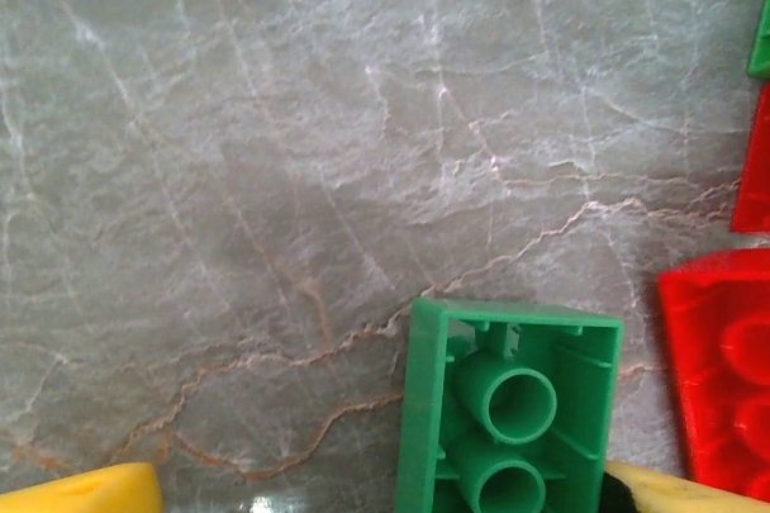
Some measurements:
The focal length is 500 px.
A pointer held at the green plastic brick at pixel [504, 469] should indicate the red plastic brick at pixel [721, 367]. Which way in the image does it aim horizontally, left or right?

Right

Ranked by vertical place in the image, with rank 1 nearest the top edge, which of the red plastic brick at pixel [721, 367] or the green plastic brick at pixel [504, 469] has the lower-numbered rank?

The red plastic brick

